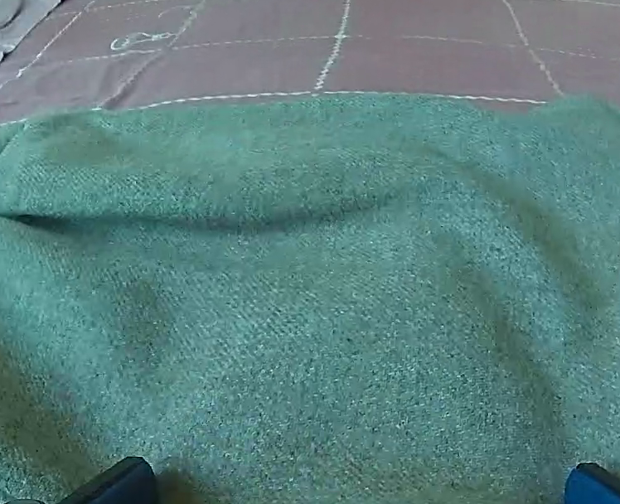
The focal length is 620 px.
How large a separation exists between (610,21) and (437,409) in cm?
51.3

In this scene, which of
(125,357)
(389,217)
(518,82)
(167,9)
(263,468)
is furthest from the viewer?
(167,9)

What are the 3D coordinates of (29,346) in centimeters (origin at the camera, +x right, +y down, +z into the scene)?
(-7.8, 2.4, 15.9)

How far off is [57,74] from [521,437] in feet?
1.527

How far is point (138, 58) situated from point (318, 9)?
0.551 ft

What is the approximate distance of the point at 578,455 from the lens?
134 millimetres

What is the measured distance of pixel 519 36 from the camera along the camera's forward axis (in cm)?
46.4

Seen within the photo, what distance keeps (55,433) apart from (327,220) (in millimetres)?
110

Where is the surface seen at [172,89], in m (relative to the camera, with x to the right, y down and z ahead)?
(-0.091, -0.109, 0.398)

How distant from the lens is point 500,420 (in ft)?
0.473

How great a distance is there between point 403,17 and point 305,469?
0.451 metres

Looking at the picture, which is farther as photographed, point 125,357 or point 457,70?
point 457,70

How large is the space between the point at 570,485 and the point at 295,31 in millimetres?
436

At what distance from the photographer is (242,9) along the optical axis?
0.554 metres

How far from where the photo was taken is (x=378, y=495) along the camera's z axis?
129 millimetres

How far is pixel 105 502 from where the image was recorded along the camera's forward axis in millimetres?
104

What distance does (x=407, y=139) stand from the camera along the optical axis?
0.245m

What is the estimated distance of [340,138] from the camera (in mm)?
237

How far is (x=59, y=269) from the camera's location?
0.578 feet

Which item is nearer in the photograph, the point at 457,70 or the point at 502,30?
the point at 457,70

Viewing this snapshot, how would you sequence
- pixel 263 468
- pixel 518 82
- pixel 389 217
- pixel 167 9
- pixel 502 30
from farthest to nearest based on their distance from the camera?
pixel 167 9 → pixel 502 30 → pixel 518 82 → pixel 389 217 → pixel 263 468

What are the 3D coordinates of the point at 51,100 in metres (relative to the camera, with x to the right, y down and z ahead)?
(-0.187, -0.113, 0.417)
